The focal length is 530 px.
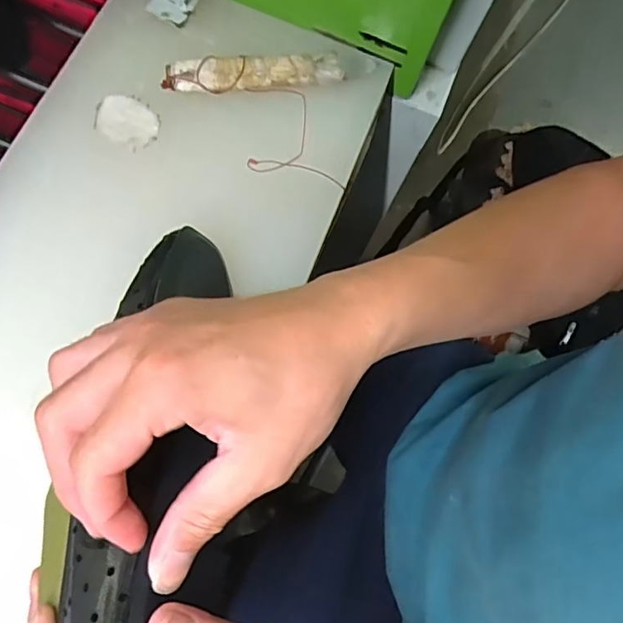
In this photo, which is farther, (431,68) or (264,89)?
(431,68)

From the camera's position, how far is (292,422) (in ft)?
0.688

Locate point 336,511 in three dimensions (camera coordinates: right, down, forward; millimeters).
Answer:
(24, 192, 497)

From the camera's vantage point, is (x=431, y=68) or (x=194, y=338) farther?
(x=431, y=68)

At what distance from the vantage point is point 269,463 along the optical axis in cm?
21.3

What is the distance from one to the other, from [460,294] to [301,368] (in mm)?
106

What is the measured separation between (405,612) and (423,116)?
41.8 centimetres

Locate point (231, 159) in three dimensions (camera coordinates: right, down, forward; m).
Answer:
(-0.059, -0.112, 0.392)

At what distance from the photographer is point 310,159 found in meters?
0.406

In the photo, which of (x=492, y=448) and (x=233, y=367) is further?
(x=492, y=448)

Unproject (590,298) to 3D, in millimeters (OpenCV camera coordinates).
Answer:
(180, -8, 345)

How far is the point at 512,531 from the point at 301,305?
0.594 ft

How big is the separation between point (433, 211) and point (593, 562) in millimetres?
702

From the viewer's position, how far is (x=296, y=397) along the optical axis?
0.684ft

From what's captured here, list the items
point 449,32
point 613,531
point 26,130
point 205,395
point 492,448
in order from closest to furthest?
point 205,395, point 613,531, point 492,448, point 26,130, point 449,32

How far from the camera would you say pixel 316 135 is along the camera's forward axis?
405 mm

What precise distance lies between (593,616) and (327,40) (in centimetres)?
43.6

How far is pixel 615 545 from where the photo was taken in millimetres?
231

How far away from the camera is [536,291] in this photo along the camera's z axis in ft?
0.995

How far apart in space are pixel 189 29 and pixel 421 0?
0.187 metres

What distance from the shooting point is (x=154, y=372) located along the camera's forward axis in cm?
19.5

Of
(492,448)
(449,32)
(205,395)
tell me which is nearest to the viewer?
(205,395)

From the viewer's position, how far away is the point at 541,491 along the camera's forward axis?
281 mm
